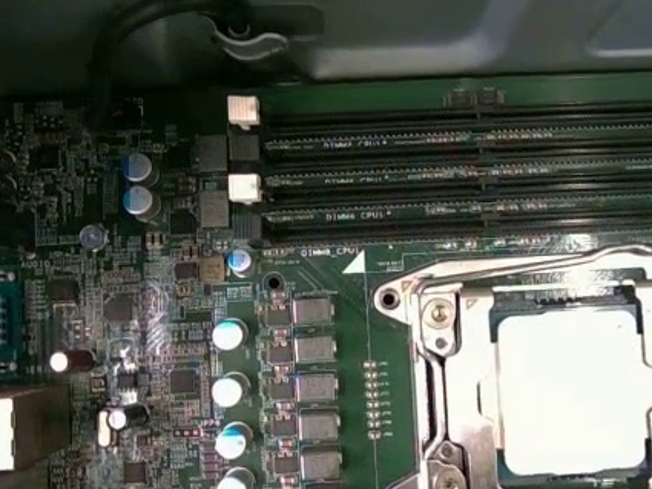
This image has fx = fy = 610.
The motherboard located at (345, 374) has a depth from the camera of 0.17 m.
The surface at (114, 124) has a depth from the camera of 0.18 m.
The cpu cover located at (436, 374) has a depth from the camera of 0.16 m.
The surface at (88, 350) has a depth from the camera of 0.17 m.
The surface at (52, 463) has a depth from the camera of 0.17 m.
